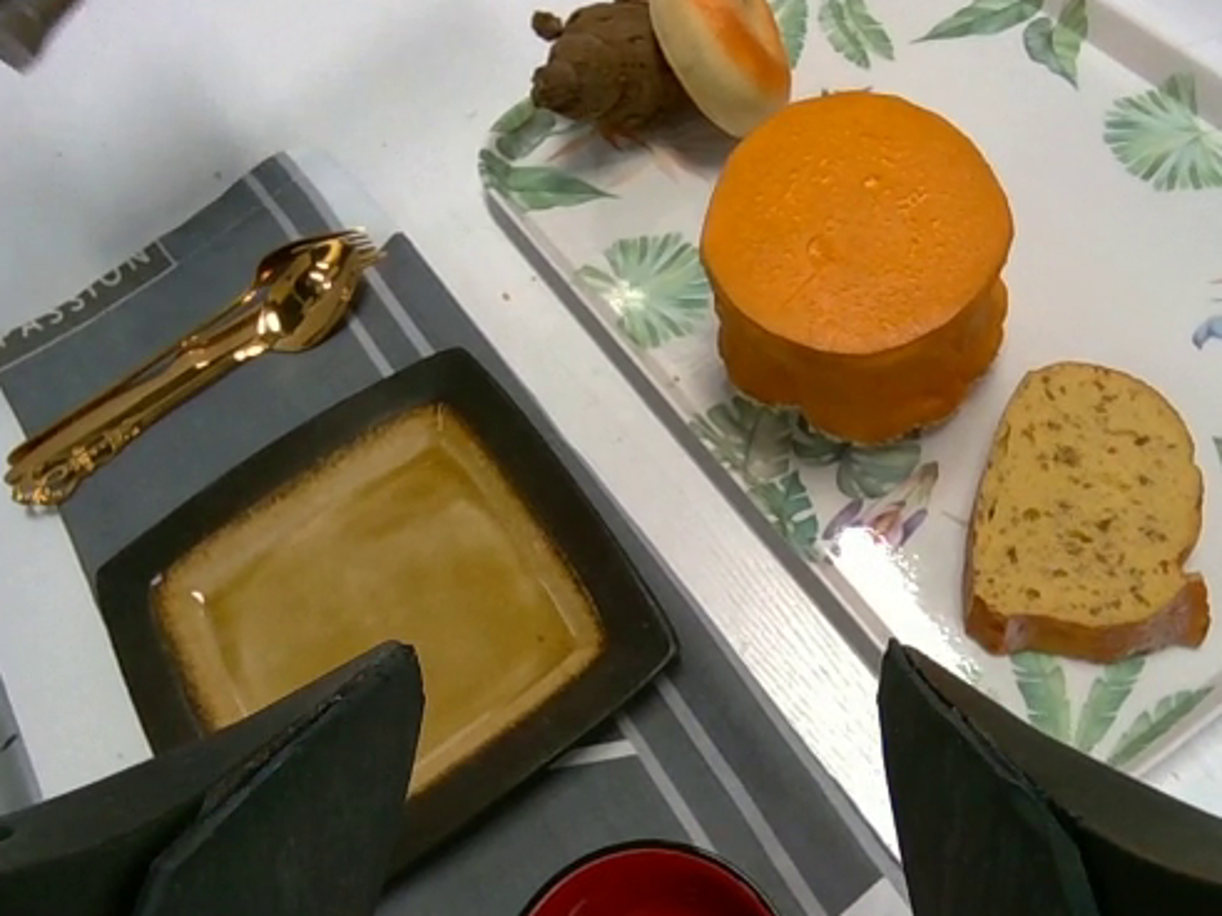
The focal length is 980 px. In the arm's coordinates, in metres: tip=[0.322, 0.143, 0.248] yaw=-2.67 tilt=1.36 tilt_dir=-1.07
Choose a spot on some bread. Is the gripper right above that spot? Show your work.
Bread: at (1091, 494)
Where the gripper would land: (731, 847)
Offset right in the image ≈ 0.133 m
Offset up in the image ≈ 0.137 m
Image right, in the arm's axes = (cos(yaw), sin(yaw)) = (cos(-2.67), sin(-2.67)) = (-0.891, -0.454)
Image up, in the arm's axes = (-sin(yaw), cos(yaw)) = (0.454, -0.891)
Move = offset right × image right + offset up × image up = 0.133 × (-0.891, -0.454) + 0.137 × (0.454, -0.891) = (-0.056, -0.182) m
Target = tip + move = (0.322, 0.143) + (-0.056, -0.182) = (0.266, -0.039) m
Length of the move = √((-0.056)² + (-0.182)²) = 0.190 m
Lined up (within 0.02 m)? 0.190 ≥ 0.02, so no
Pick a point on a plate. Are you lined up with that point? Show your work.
Plate: at (416, 518)
Where the gripper would land: (731, 847)
Offset right in the image ≈ -0.145 m
Offset up in the image ≈ 0.158 m
Image right, in the arm's axes = (cos(yaw), sin(yaw)) = (cos(-2.67), sin(-2.67)) = (-0.891, -0.454)
Image up, in the arm's axes = (-sin(yaw), cos(yaw)) = (0.454, -0.891)
Move = offset right × image right + offset up × image up = -0.145 × (-0.891, -0.454) + 0.158 × (0.454, -0.891) = (0.201, -0.075) m
Target = tip + move = (0.322, 0.143) + (0.201, -0.075) = (0.523, 0.068) m
Length of the move = √(0.201² + (-0.075)²) = 0.215 m
Lined up (within 0.02 m)? 0.215 ≥ 0.02, so no
